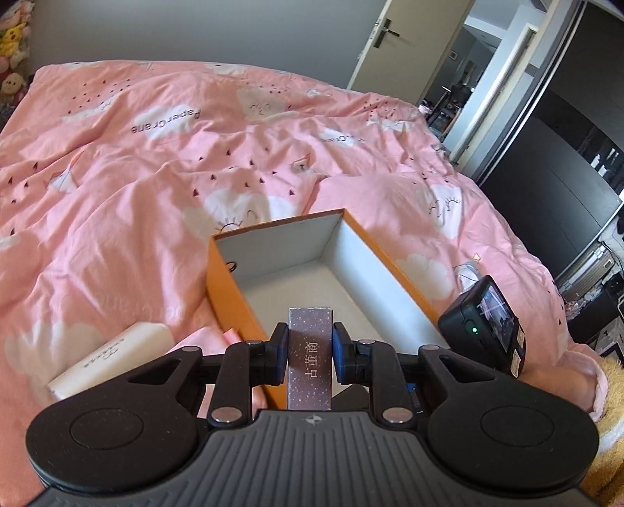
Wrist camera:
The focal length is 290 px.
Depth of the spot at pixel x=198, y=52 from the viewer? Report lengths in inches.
Approximately 56.1in.
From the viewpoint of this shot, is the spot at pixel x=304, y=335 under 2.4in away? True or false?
False.
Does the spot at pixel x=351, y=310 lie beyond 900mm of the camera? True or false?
False.
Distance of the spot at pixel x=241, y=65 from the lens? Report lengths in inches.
Approximately 38.7in.
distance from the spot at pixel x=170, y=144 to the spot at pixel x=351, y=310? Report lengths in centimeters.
Approximately 53.0cm.
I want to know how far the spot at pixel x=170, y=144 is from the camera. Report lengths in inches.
Approximately 22.5in.
